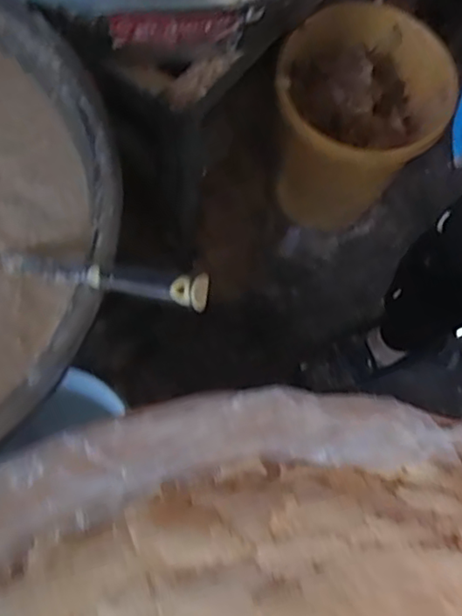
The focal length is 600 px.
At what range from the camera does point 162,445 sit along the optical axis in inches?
18.13

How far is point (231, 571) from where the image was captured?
451 mm

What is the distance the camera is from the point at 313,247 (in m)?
1.05

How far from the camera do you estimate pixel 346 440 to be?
484 mm

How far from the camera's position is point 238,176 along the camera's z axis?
98.0 centimetres

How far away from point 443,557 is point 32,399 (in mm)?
359

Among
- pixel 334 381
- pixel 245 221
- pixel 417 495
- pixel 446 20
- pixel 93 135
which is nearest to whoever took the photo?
pixel 417 495

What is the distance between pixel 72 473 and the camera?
0.44 metres

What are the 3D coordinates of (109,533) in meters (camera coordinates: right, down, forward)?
(-0.097, 0.180, 0.466)

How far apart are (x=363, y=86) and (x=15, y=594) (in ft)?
2.56

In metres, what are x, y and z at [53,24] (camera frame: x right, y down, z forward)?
(-0.189, -0.299, 0.661)

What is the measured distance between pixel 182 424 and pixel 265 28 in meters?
0.51

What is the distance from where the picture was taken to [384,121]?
932mm

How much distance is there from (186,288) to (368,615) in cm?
28.6

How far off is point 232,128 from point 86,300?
18.68 inches

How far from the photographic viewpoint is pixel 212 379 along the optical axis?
0.96 m

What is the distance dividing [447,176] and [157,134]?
520 mm

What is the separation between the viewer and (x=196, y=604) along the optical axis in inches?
17.36

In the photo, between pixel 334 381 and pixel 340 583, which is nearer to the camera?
pixel 340 583

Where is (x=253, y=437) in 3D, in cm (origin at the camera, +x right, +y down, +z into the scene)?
(1.8, 10.6, 48.6)

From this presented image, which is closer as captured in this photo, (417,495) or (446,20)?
(417,495)

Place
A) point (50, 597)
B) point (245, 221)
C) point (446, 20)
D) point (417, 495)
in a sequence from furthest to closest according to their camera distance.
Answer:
point (446, 20), point (245, 221), point (417, 495), point (50, 597)

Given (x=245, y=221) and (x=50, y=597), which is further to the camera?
(x=245, y=221)
